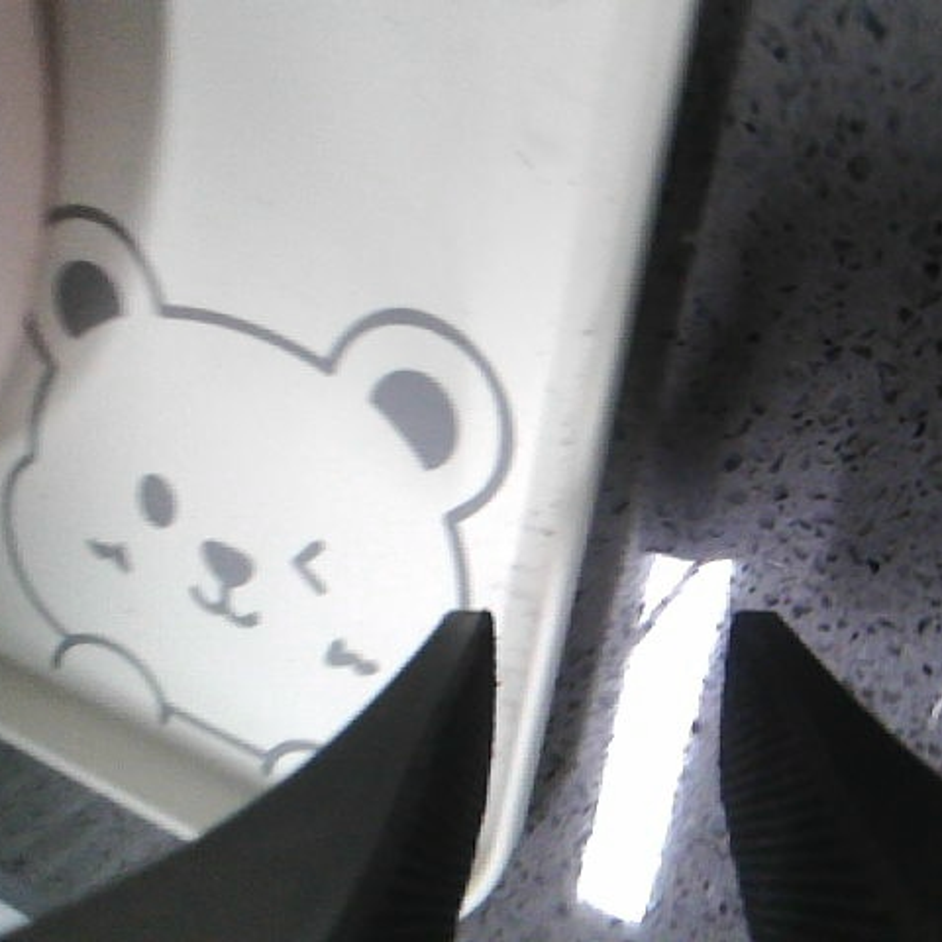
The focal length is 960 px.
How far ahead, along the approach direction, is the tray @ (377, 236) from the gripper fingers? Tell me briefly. The axial distance from the jaws to the tray @ (377, 236) is 1.9 inches.
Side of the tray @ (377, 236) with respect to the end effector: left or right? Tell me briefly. Horizontally, the tray @ (377, 236) is offset from the gripper to the left.
